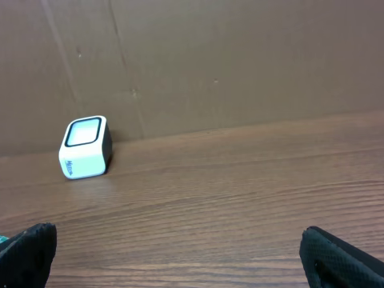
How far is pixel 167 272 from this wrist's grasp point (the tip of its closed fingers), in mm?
230

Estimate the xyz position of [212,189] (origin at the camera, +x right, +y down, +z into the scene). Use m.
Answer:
(0.034, 0.073, 0.422)

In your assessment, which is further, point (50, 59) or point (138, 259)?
point (50, 59)

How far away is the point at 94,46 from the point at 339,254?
60.0 cm

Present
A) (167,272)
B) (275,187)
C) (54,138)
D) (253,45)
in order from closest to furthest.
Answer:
(167,272), (275,187), (253,45), (54,138)

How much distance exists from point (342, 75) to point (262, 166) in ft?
0.937

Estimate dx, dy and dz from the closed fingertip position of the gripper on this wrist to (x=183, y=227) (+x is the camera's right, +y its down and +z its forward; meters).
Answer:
(-0.007, 0.080, 0.259)

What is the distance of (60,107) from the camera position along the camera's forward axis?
62.7cm

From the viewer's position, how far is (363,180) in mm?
388

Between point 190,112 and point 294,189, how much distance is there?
12.05 inches

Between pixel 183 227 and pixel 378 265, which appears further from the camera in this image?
pixel 183 227

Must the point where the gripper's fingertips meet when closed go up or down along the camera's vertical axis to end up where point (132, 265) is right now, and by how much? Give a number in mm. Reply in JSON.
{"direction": "down", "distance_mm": 113}

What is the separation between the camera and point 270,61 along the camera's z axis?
554mm

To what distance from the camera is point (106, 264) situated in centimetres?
31.6

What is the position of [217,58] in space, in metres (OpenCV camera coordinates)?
(0.055, -0.182, 0.557)

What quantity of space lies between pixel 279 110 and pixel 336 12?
0.214 metres

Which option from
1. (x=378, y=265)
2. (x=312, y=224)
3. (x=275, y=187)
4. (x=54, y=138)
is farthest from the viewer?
(x=54, y=138)

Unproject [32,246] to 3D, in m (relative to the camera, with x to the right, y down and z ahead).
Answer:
(-0.051, 0.033, 0.079)

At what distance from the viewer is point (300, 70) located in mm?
559

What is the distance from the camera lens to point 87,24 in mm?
539

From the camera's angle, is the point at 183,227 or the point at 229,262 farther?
the point at 183,227

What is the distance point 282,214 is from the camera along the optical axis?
13.84 inches

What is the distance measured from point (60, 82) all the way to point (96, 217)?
0.370 meters

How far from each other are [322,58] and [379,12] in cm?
11.9

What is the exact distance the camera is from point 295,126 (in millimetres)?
581

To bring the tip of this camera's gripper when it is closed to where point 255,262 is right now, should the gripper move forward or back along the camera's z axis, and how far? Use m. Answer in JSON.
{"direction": "forward", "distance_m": 0.197}

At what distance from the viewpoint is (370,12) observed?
506 millimetres
